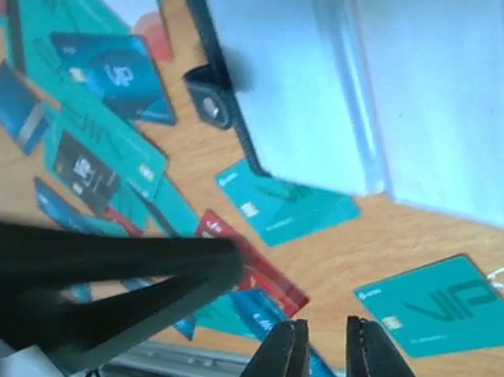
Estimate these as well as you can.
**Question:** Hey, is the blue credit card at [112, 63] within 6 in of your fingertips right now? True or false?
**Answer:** false

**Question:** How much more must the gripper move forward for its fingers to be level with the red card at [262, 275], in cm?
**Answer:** 20.7

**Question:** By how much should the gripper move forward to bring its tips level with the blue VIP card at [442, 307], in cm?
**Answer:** 13.7

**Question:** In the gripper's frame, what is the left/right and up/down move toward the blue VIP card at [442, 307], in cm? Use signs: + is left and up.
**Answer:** [-5.7, -11.2]

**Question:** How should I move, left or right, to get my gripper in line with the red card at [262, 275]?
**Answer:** left

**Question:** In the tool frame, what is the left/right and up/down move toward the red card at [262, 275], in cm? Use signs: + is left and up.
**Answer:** [4.2, -14.8]

